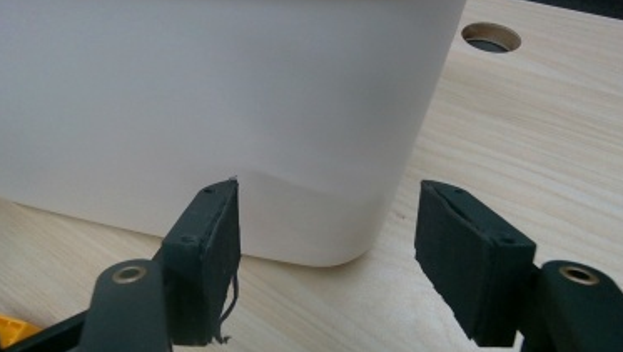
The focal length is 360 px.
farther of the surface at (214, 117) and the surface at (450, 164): the surface at (450, 164)
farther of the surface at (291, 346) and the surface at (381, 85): the surface at (291, 346)
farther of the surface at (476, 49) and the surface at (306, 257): the surface at (476, 49)
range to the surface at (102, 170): 16.3 centimetres
